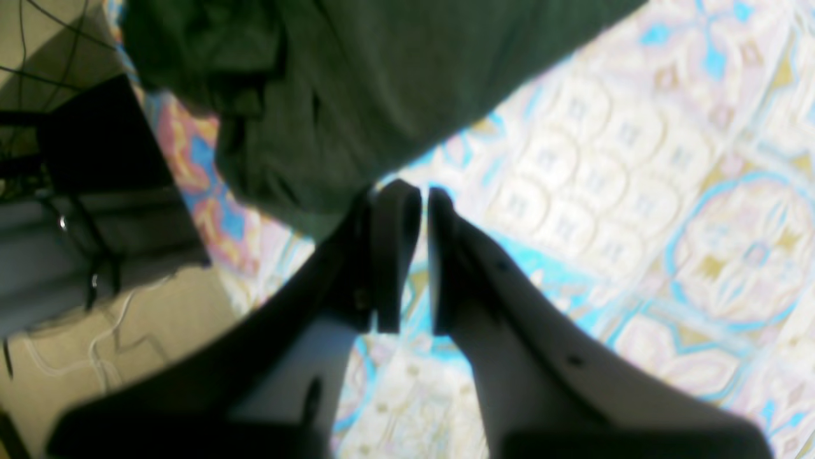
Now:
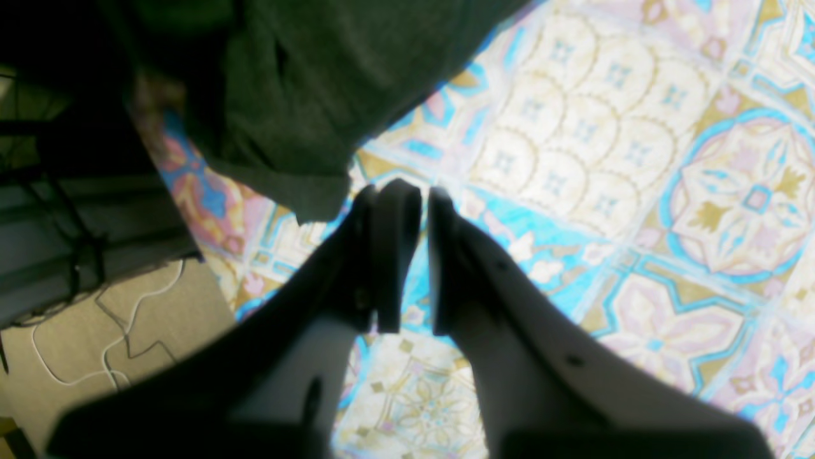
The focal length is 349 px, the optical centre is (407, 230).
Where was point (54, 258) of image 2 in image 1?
[72, 273]
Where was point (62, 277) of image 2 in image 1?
[78, 290]
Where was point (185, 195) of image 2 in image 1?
[205, 217]
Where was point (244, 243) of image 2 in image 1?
[260, 266]
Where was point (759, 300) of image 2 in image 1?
[755, 346]
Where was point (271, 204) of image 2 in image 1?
[289, 230]
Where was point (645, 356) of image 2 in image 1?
hidden
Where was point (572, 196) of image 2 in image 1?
[580, 241]
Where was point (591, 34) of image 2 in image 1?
[605, 96]
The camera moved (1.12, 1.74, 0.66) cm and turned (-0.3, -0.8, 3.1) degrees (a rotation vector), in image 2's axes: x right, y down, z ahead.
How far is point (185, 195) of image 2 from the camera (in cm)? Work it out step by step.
Same point in image 1: (205, 217)
Lens distortion: small
Corrected for the turn = (205, 217) rotated by (0.3, 0.8, -3.1) degrees = (211, 226)
Parallax in y = 226 − 195 = 31 px
Pixels from centre = 226 − 230 = -4 px
Depth = (focal length × move down − pixels from centre × move ahead) / parallax = (349 × 1.74 − (-4) × 0.66) / 31 = (607.26 − (-2.64)) / 31 = 609.9 / 31 = 19.7 cm
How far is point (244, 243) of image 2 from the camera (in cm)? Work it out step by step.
Same point in image 1: (260, 266)
Lens distortion: small
Corrected for the turn = (260, 266) rotated by (0.3, 0.8, -3.1) degrees = (268, 272)
Parallax in y = 272 − 243 = 29 px
Pixels from centre = 272 − 230 = 42 px
Depth = (focal length × move down − pixels from centre × move ahead) / parallax = (349 × 1.74 − 42 × 0.66) / 29 = (607.26 − 27.72) / 29 = 579.54 / 29 = 20.0 cm
